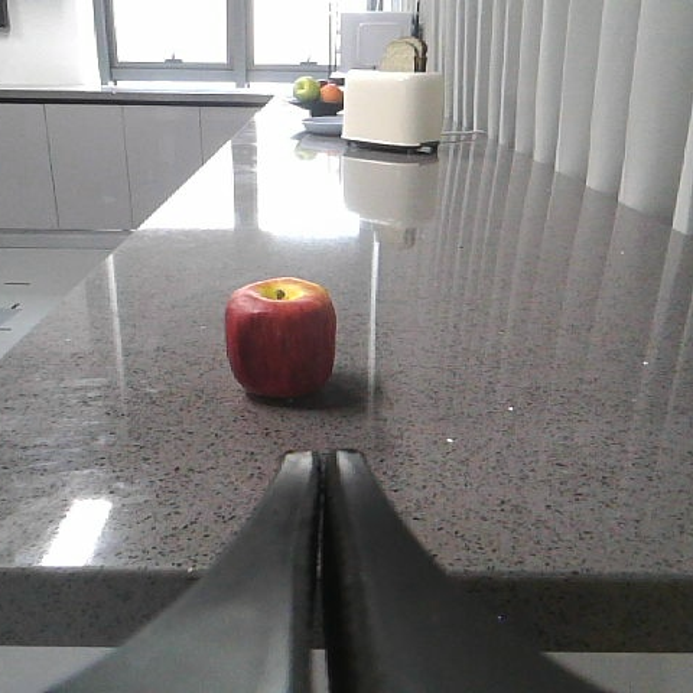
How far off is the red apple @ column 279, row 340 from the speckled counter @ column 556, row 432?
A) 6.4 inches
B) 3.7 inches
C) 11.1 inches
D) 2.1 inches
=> A
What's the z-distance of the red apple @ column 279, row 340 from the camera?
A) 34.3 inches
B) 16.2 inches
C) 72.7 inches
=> B
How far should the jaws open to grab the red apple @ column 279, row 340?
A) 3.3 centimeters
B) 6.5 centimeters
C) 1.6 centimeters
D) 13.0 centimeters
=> B
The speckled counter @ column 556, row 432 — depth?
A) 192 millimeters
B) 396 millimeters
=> B
